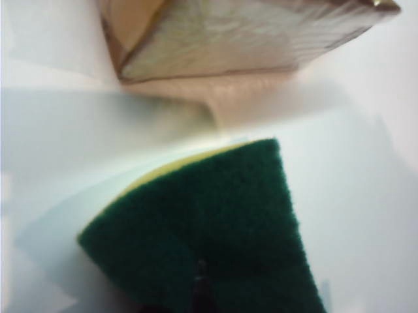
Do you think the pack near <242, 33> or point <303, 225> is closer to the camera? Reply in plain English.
That's the pack near <242, 33>.

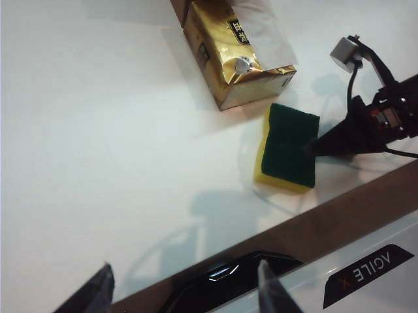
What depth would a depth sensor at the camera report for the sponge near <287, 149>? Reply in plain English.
372 mm, roughly.

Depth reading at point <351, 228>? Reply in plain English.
382 mm.

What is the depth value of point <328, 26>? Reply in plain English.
Estimated at 507 mm.

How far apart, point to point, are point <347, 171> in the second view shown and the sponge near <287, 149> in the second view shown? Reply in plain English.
Straight line: 103 mm.

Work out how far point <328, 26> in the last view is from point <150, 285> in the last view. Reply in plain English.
It's about 484 mm.

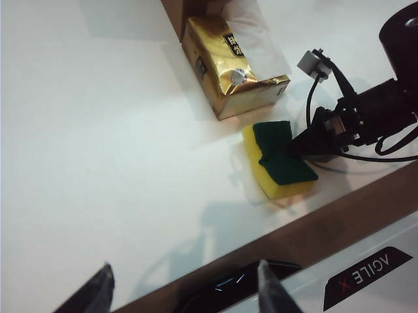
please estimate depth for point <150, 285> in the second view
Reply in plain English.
Estimated at 308 mm.

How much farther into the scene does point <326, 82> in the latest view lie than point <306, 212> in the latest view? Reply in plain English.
My estimate is 96 mm.

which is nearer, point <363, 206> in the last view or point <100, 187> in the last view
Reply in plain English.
Should be point <100, 187> in the last view.

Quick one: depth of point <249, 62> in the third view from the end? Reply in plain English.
Its depth is about 126 mm.

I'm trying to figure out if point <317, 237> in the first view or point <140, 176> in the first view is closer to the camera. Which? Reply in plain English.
That's point <140, 176> in the first view.

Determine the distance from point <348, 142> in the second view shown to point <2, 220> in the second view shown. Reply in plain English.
Around 369 mm, point to point.

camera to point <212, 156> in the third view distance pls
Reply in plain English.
Around 395 mm.

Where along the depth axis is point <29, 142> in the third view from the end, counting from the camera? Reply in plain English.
About 90 mm from the camera.

